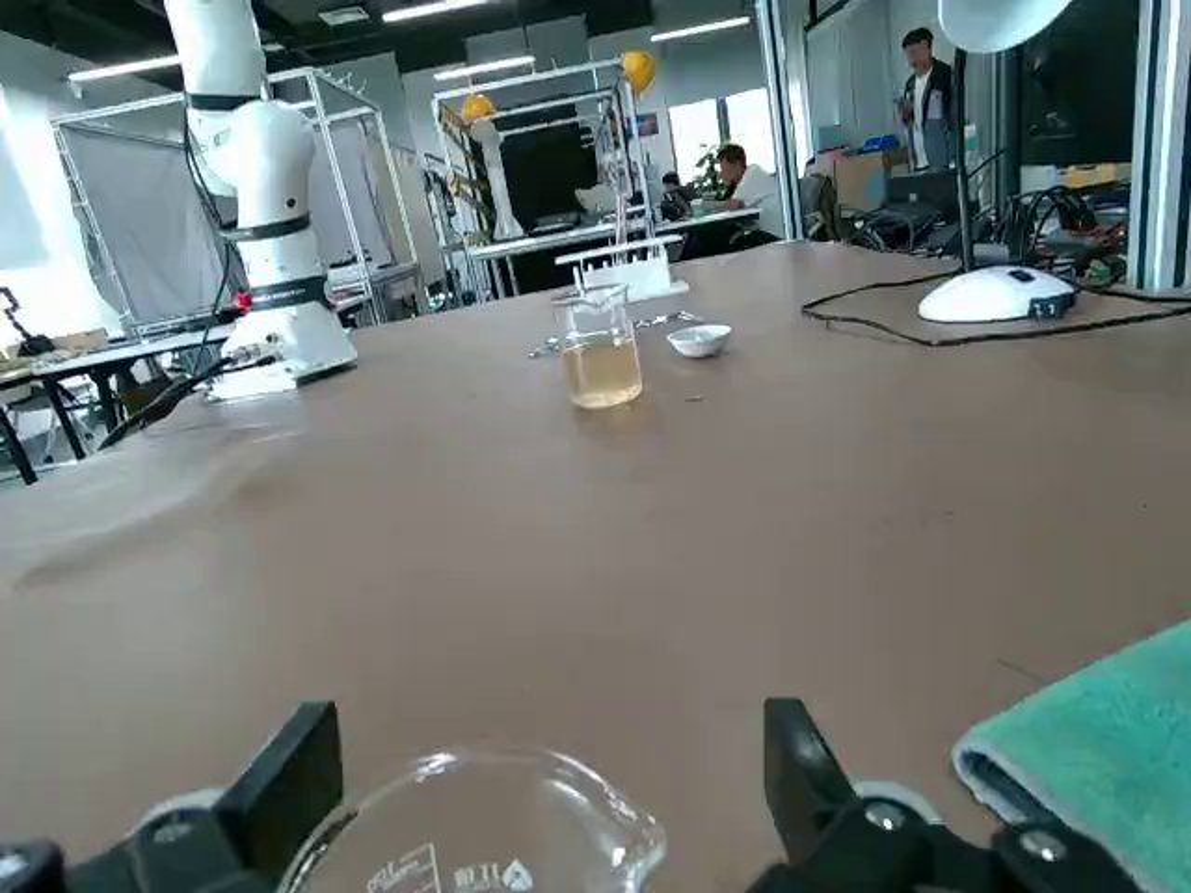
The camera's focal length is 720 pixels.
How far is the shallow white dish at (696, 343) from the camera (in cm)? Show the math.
Real span ≈ 5.8 cm
Edges: (673, 345), (728, 339)
Span in the image = √((728 - 673)² + (345 - 339)²) = 55 px
Distance from the camera = focal length · real span / span in the image = 720 · 5.8 / 55 = 75.9 cm
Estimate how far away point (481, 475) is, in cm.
54.5
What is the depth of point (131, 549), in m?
0.529
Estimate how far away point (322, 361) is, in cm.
111.3
